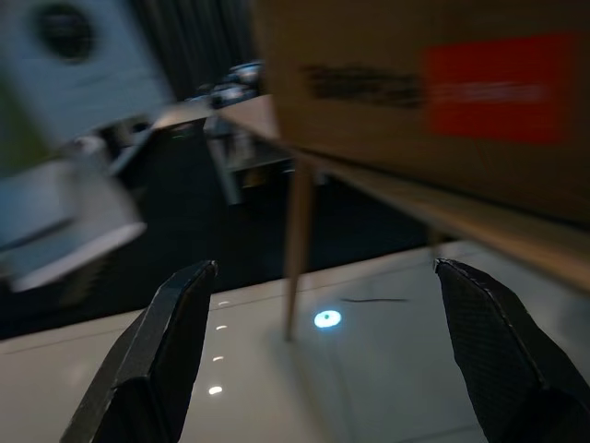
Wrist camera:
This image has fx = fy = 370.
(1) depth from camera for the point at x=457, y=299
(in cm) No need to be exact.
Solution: Depth: 10 centimeters.
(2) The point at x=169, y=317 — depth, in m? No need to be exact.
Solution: The point at x=169, y=317 sits about 0.08 meters away.
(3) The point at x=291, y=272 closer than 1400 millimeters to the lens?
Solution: yes
